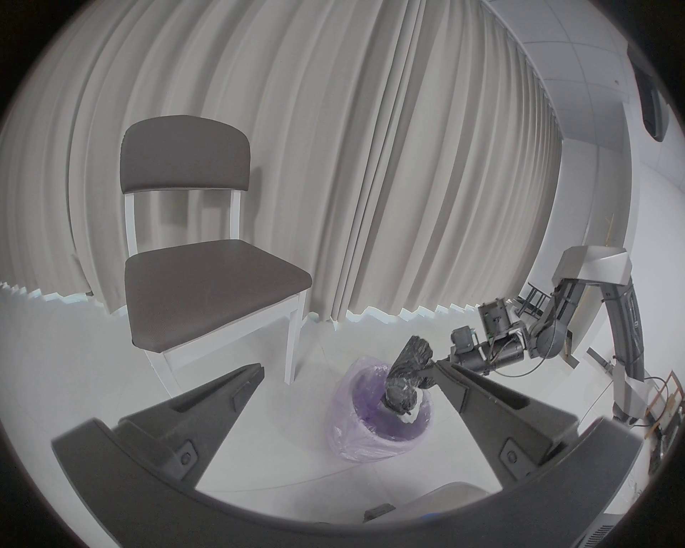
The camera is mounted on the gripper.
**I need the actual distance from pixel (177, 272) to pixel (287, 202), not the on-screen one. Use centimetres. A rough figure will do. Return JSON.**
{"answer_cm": 49}

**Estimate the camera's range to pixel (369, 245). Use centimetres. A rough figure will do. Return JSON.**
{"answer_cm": 94}

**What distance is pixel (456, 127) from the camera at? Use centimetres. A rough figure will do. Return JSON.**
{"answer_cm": 72}

